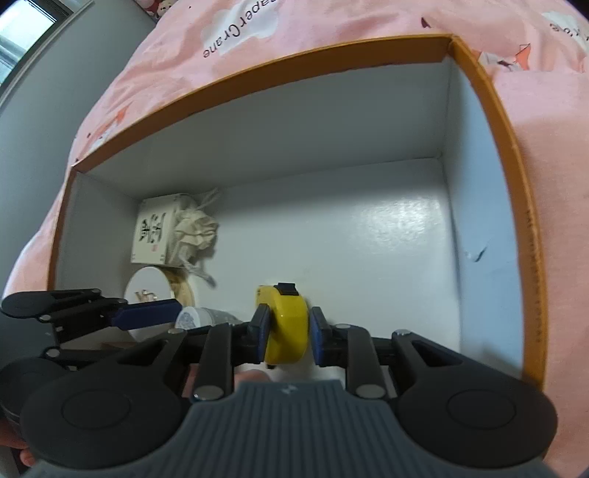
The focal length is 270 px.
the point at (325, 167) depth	0.212 m
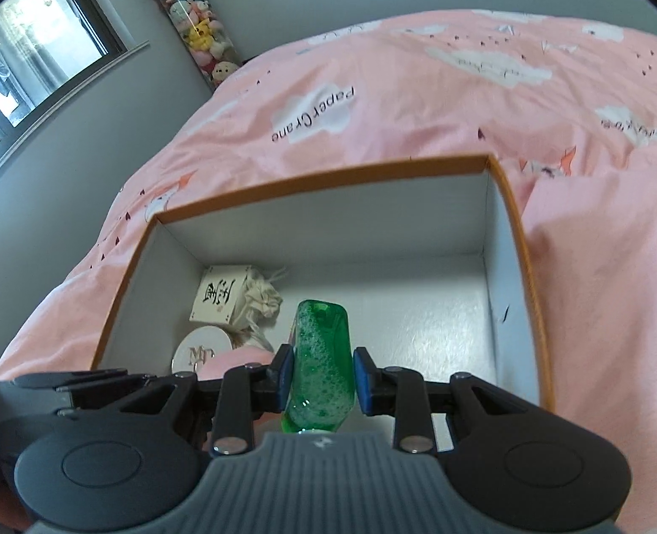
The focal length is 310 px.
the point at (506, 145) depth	0.310 m
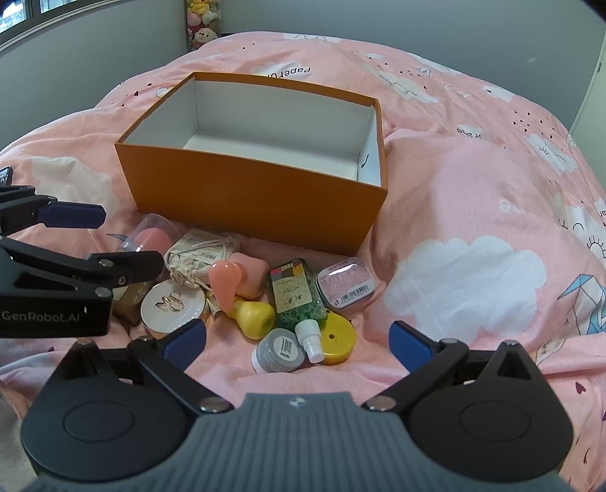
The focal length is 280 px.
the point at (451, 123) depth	0.586 m
